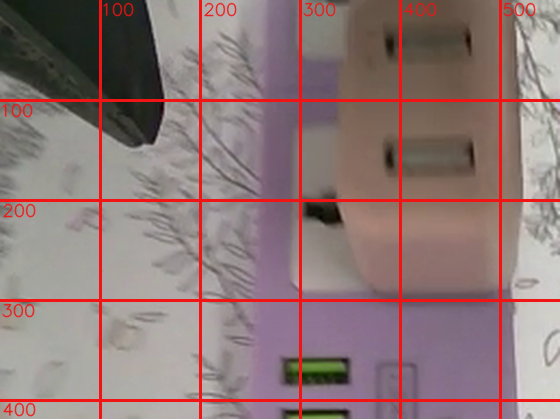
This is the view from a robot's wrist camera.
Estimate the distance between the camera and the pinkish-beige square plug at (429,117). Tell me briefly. Roughly 12 centimetres.
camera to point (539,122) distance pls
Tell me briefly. Close to 20 centimetres.
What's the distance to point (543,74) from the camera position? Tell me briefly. Somewhere near 20 centimetres.
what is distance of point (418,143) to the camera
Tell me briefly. Around 12 centimetres.
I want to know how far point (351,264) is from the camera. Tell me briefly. Approximately 16 centimetres.
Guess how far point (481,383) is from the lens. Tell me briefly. 15 centimetres, roughly.
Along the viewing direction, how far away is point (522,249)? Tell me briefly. Depth: 19 centimetres.
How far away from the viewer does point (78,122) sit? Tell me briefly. That's 22 centimetres.
